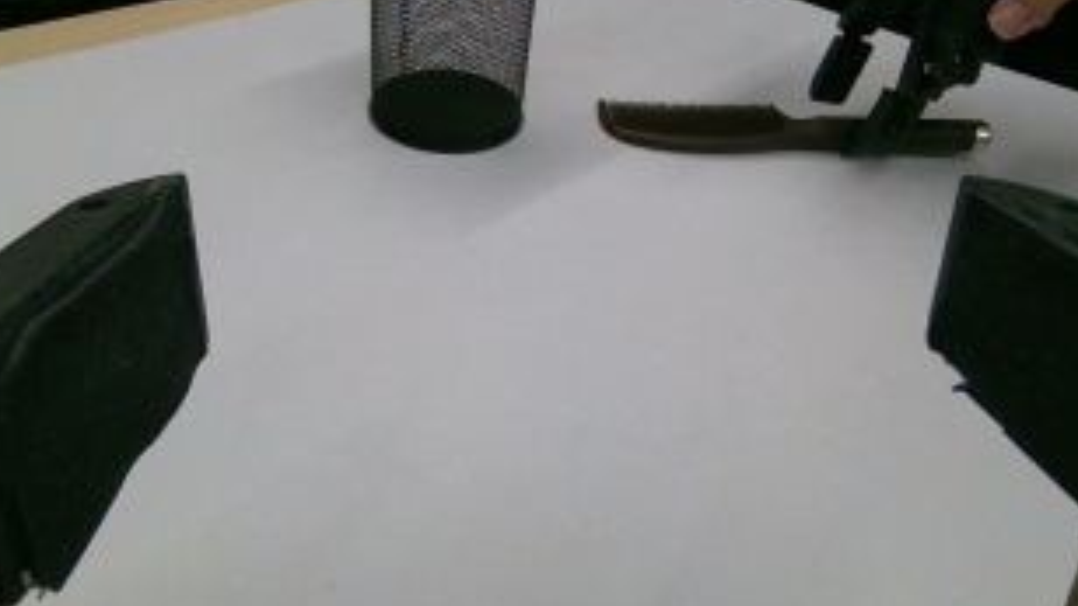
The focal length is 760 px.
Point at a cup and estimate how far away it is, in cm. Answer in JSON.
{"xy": [463, 1], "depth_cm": 33.7}
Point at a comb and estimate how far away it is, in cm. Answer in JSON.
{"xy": [694, 127], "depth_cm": 41.2}
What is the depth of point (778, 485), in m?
0.240
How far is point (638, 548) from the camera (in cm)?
21.8
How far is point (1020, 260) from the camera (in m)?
0.080
